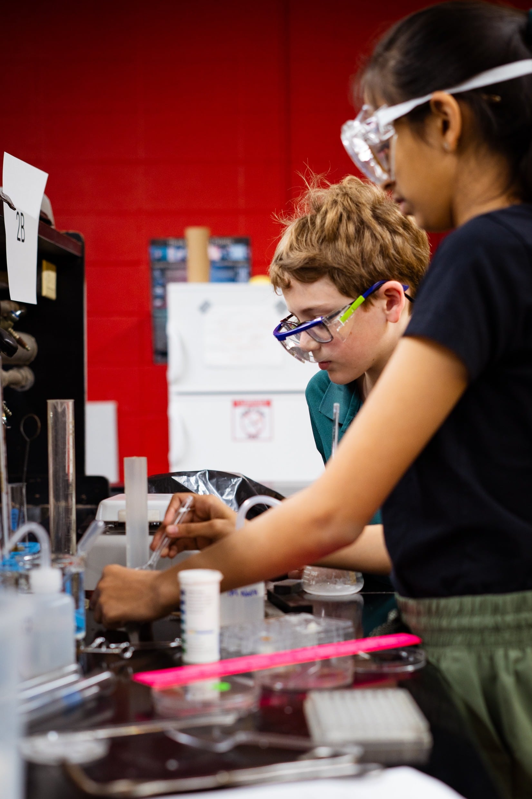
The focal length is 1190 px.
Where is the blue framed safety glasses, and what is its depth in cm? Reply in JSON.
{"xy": [321, 327], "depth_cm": 163.5}
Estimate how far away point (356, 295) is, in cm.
164.4
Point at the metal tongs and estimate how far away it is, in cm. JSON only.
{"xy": [127, 647], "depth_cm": 120.5}
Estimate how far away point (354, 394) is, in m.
1.844
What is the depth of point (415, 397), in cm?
110.8
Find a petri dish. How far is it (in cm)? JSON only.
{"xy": [208, 697], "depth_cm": 105.1}
